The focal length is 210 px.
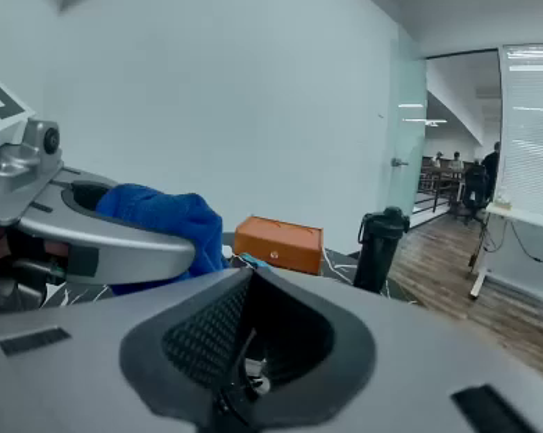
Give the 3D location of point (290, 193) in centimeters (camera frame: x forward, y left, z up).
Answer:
(141.1, -13.2, 15.2)

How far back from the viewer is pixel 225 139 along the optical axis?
104.8 cm

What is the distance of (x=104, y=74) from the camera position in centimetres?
63.4

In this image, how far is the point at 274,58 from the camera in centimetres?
101.6

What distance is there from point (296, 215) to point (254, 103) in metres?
0.817

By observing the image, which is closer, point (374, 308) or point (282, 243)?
point (374, 308)

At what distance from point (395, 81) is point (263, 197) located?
1795 millimetres

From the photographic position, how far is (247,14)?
2.739ft

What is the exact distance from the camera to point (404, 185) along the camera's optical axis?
210.3 centimetres

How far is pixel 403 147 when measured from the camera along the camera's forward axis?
1949 mm

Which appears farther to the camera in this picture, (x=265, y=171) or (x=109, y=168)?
(x=265, y=171)

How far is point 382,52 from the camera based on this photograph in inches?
57.53

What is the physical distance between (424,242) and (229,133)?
2.937 m

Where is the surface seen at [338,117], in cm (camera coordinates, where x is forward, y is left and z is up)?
(141.2, -51.1, 72.1)

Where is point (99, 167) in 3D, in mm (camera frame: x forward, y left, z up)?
(778, 799, 193)

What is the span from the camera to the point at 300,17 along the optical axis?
990 mm

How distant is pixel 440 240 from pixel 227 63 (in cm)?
340.9

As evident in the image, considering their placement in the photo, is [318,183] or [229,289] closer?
[229,289]

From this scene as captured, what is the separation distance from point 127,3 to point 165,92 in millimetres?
515

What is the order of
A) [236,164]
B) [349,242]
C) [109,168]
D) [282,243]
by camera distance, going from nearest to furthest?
[282,243]
[109,168]
[236,164]
[349,242]

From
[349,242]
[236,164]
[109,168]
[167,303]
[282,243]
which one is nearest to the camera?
[167,303]

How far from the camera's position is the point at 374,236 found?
44.7cm

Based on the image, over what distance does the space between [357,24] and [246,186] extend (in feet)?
5.437
